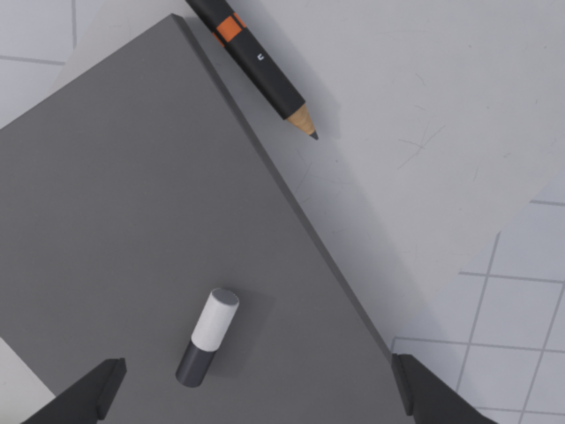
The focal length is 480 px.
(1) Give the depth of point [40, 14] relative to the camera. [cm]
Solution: roughly 21.6 centimeters
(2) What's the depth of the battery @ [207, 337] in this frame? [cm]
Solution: roughly 22.5 centimeters
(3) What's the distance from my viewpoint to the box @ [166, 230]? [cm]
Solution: roughly 22.3 centimeters
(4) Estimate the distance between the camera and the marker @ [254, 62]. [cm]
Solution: roughly 21.0 centimeters
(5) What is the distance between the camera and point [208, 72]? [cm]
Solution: roughly 20.1 centimeters
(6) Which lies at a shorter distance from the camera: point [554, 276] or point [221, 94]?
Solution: point [221, 94]
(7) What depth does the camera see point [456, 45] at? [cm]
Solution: roughly 22.2 centimeters
